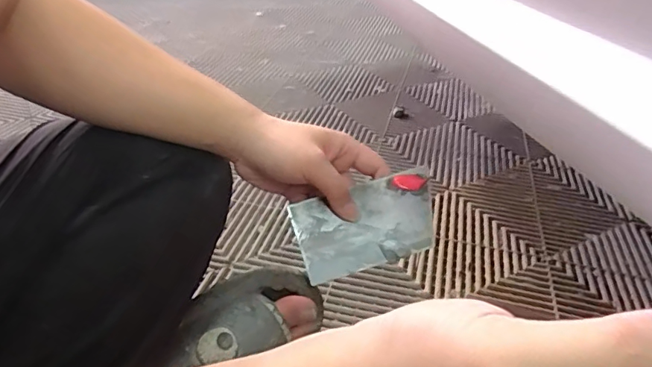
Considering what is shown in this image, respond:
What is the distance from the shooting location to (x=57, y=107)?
42.9 centimetres

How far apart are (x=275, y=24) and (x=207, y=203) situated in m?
1.36

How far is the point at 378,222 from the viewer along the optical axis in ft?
1.48

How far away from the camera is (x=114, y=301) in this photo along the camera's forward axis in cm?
40.9

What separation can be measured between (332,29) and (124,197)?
1393mm

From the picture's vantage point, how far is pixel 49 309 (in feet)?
1.27

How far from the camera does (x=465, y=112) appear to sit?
118.7 centimetres

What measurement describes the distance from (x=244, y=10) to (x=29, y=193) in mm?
1540

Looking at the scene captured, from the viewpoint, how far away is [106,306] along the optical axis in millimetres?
406

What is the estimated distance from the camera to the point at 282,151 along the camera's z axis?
1.382ft

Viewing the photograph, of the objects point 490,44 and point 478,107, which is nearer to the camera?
point 490,44

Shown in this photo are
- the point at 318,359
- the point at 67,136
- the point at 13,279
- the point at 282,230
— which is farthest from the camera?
the point at 282,230

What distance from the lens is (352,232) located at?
44.7 centimetres

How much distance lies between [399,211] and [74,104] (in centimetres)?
29.9

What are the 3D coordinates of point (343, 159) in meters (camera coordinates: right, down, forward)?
(0.016, -0.022, 0.461)

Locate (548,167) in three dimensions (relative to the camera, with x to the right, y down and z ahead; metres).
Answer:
(0.427, -0.031, 0.961)

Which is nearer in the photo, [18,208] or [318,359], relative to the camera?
[318,359]

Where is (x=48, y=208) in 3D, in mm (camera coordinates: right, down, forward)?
(-226, 20, 405)

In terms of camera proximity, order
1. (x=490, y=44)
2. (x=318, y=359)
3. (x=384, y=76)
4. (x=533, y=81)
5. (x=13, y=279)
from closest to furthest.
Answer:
(x=318, y=359), (x=533, y=81), (x=490, y=44), (x=13, y=279), (x=384, y=76)

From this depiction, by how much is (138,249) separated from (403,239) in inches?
9.03

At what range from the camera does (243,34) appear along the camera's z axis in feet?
5.33

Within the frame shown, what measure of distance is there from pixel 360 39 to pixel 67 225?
134.7cm

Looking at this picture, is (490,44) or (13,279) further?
(13,279)
